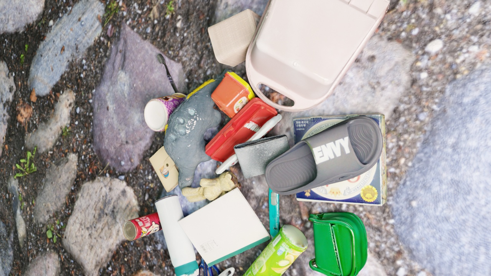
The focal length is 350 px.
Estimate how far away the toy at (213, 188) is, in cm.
89.5
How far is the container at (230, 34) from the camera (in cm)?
81.8
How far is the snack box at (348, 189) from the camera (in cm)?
73.3
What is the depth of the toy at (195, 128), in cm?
88.5
